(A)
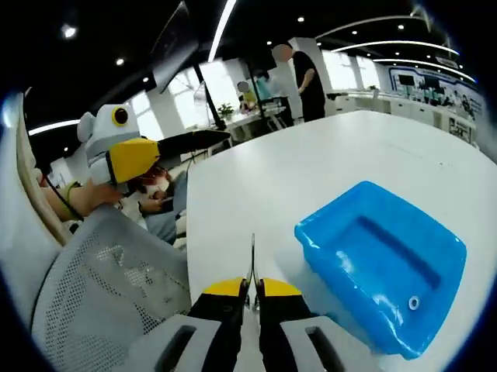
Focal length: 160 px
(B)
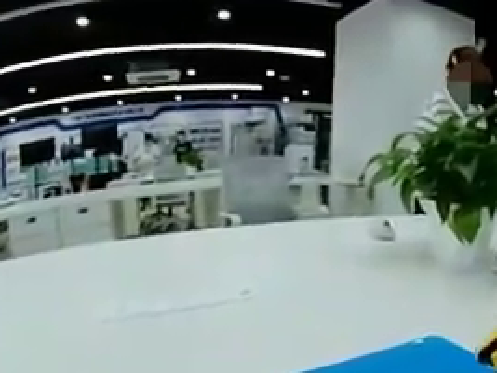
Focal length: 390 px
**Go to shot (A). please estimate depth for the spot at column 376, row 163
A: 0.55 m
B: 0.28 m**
B

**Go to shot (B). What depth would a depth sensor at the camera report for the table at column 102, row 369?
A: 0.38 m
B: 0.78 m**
A

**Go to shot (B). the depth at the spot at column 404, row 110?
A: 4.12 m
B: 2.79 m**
B

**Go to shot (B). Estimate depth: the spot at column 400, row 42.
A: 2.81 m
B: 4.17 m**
A

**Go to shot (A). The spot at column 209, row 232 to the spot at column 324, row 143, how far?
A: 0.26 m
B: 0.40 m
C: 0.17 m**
B

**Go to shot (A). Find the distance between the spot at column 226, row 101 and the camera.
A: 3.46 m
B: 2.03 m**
A

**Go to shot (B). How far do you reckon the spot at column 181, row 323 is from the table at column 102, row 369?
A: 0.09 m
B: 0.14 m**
B

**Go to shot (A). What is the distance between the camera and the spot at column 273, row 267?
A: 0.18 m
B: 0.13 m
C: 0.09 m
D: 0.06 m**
A

